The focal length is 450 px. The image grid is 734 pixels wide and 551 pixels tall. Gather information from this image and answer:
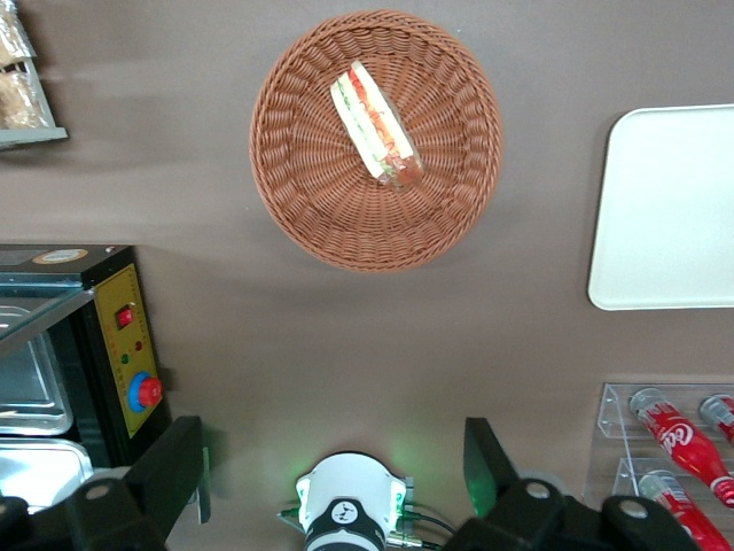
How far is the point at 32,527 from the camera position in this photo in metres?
0.099

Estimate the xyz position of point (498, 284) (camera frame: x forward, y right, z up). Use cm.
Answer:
(62.8, 18.1, -0.4)

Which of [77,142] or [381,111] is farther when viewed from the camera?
[77,142]

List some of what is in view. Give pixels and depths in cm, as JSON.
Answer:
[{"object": "tray", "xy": [665, 207], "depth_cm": 57.7}]

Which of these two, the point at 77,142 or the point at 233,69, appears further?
the point at 77,142

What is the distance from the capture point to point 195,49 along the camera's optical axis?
0.537 m

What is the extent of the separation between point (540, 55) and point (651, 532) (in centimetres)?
55.6

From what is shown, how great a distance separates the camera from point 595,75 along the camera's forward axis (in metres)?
0.527

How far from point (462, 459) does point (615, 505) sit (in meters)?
0.700

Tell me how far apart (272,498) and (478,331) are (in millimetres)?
484

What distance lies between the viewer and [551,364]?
67.0 centimetres

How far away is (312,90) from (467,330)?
1.277 ft

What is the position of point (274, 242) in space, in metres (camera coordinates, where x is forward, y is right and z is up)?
(0.622, -0.133, 0.054)

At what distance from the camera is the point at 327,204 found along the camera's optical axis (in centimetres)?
58.6

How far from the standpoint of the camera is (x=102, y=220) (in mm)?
623

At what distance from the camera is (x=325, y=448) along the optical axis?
29.51 inches

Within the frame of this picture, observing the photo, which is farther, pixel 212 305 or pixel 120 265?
pixel 212 305

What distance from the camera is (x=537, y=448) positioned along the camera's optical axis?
0.728m
